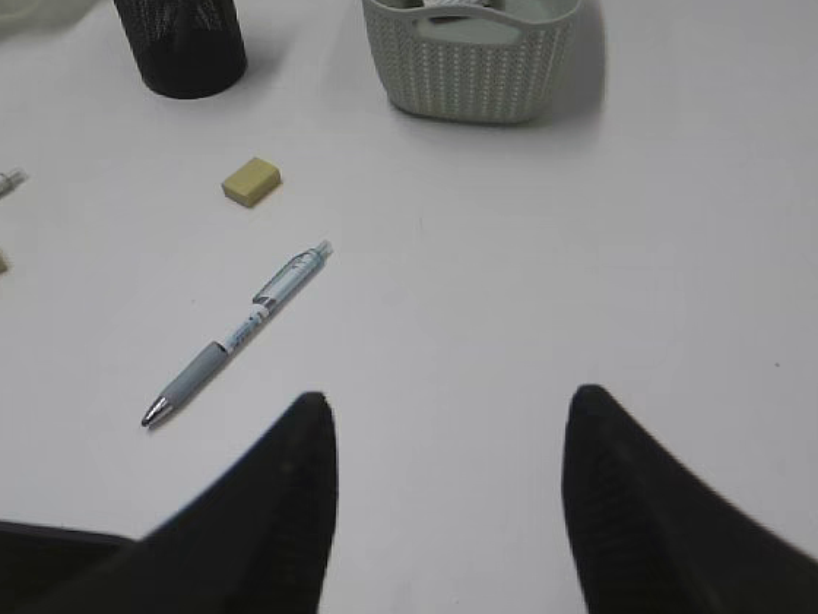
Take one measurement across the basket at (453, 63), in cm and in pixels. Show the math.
Actual size ≈ 12.9 cm
Edge pixels: (371, 48), (566, 48)
Size in pixels = 566 − 371 = 195 px
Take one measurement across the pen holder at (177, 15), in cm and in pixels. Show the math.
Actual size ≈ 7.4 cm
Edge pixels: (128, 41), (235, 15)
Size in pixels = √((235 − 128)² + (41 − 15)²) = 110 px
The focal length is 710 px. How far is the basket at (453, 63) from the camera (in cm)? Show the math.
Distance = focal length × actual size ÷ size in pixels = 710 × 12.9 ÷ 195 = 47.0 cm
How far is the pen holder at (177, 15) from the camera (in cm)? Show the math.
Distance = focal length × actual size ÷ size in pixels = 710 × 7.4 ÷ 110 = 47.8 cm
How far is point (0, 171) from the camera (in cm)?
47.2
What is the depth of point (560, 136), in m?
0.513
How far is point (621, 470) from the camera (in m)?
0.091
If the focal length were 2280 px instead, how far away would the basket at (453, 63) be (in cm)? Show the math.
Distance = focal length × actual size ÷ size in pixels = 2280 × 12.9 ÷ 195 = 150.8 cm
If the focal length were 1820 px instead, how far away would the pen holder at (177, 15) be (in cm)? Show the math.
Distance = focal length × actual size ÷ size in pixels = 1820 × 7.4 ÷ 110 = 122.4 cm
